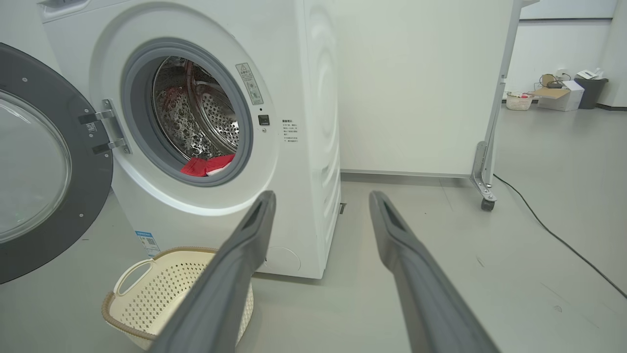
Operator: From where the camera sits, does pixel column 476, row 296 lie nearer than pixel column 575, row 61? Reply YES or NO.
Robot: YES
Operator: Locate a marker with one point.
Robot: This photo doesn't show any marker.
